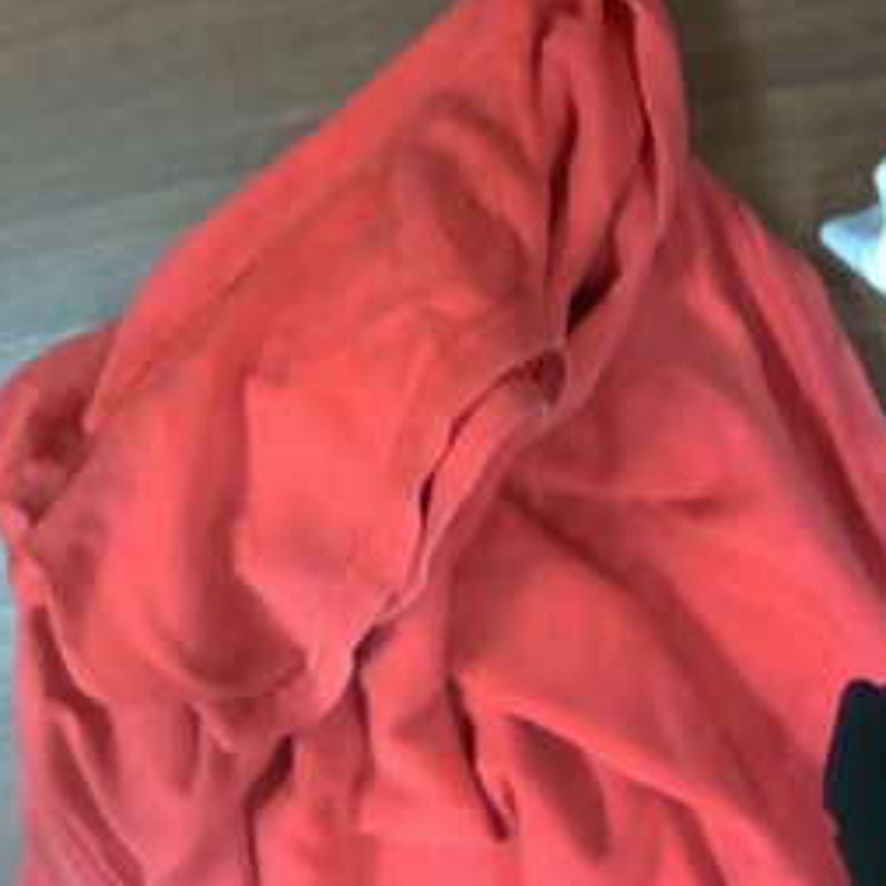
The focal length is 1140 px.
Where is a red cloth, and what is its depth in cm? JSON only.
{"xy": [478, 558], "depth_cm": 29.8}
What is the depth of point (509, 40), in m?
0.29
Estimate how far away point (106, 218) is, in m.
0.39
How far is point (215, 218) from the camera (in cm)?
33.3
